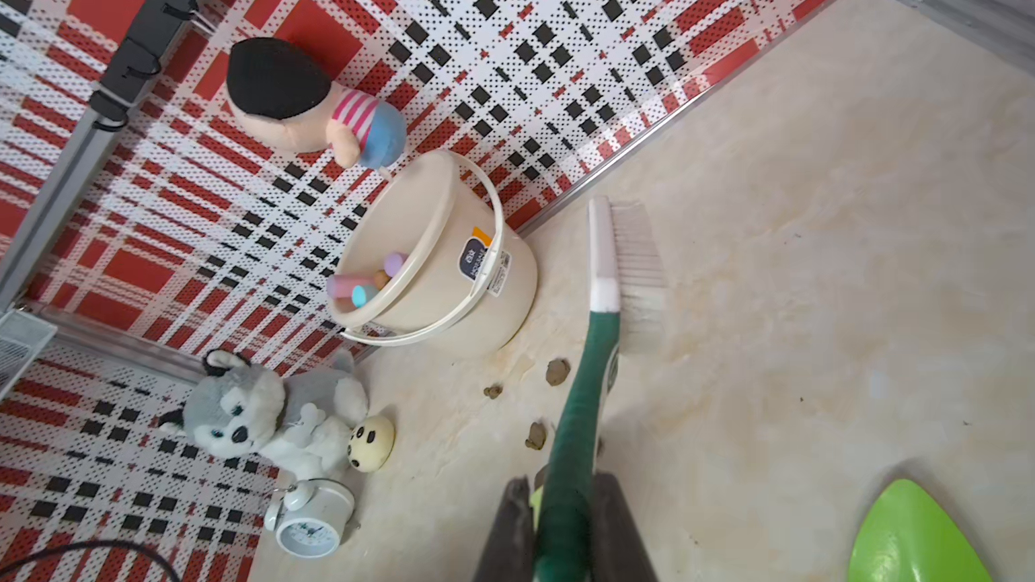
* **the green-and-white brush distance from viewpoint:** 161 millimeters
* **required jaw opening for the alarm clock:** 96 millimeters
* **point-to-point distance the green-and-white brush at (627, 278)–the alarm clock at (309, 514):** 584 millimeters
